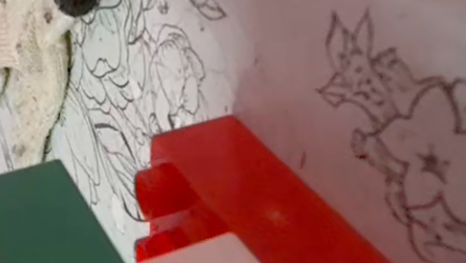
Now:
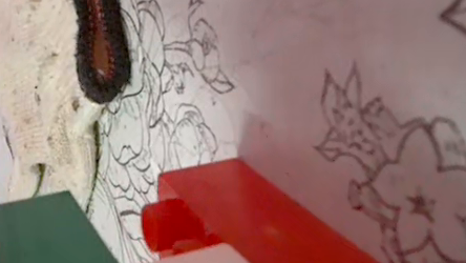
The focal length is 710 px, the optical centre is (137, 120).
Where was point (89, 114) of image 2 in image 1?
[62, 25]
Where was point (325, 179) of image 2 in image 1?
[327, 125]
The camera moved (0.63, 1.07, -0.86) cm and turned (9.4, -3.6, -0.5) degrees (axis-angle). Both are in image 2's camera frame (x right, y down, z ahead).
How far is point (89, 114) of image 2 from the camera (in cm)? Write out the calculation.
In image 1: (62, 25)
Lens distortion: small, but non-square pixels can throw off triangulation
Depth by eye ≈ 23.1 cm
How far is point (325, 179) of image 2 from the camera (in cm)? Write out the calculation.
In image 1: (327, 125)
Lens distortion: small
Without the rotation = (327, 125) rotated by (-9.4, 3.6, 0.5) degrees = (379, 246)
Disparity in y = 246 − 179 = 67 px
Pixels from centre = 246 − 120 = 126 px
Depth = (focal length × move down − pixels from centre × move ahead) / disparity = (710 × 1.07 − 126 × (-0.86)) / 67 = (759.7 − (-108.36)) / 67 = 868.06 / 67 = 13.0 cm
